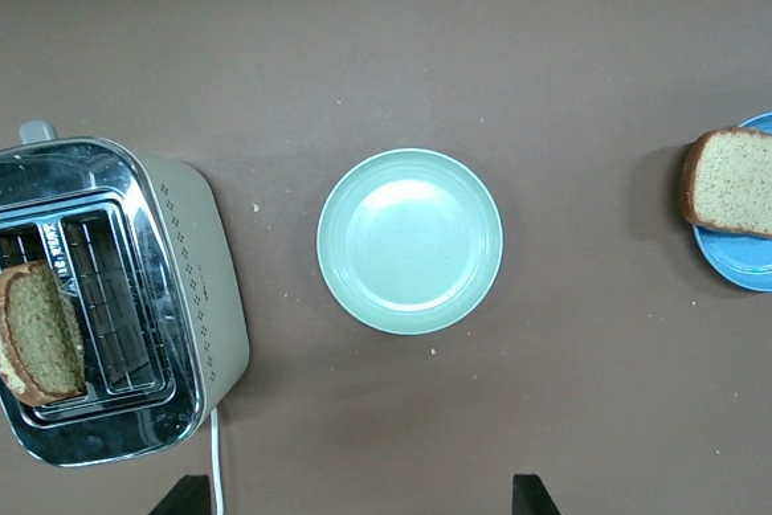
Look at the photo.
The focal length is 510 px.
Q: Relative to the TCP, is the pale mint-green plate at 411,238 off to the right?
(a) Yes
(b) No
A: (a)
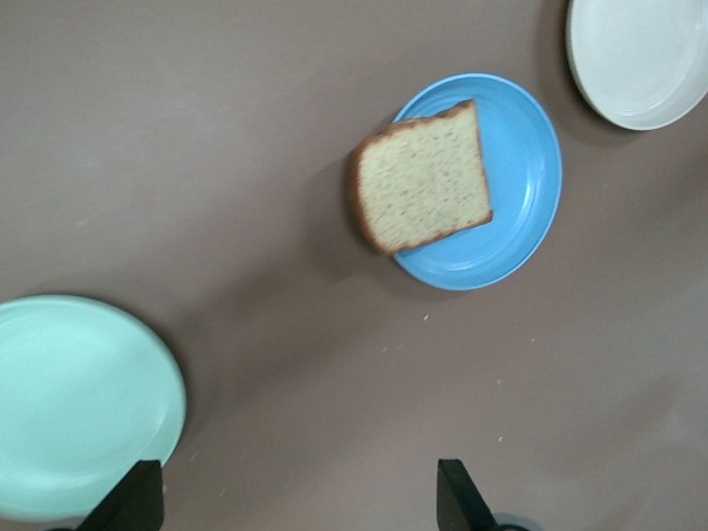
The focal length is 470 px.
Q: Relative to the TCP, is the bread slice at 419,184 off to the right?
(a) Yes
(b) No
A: (a)
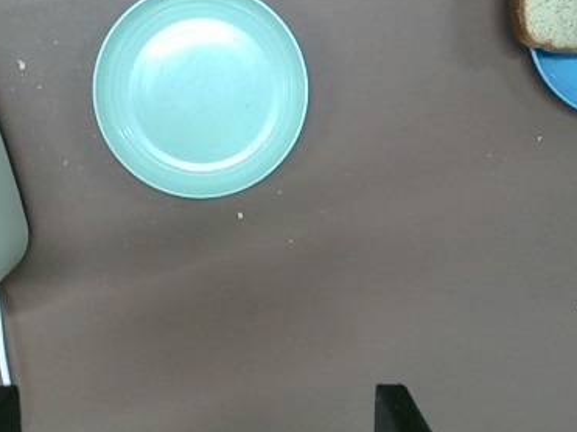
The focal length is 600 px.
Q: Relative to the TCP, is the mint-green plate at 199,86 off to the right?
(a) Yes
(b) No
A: (b)
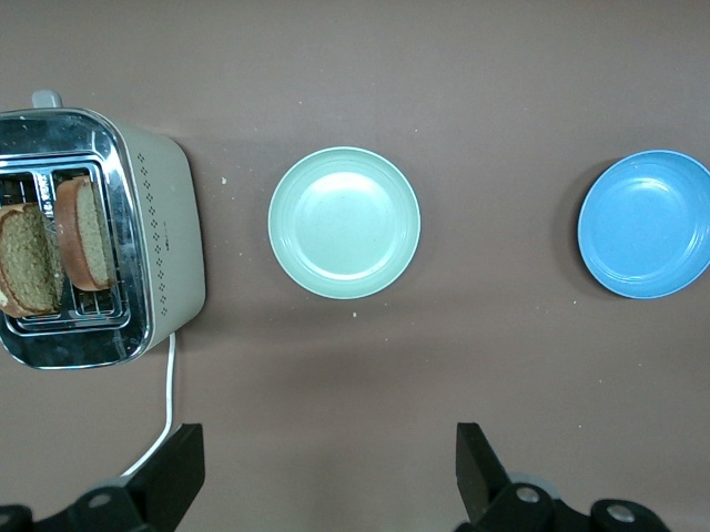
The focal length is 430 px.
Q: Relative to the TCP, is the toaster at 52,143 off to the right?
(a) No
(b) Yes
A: (a)
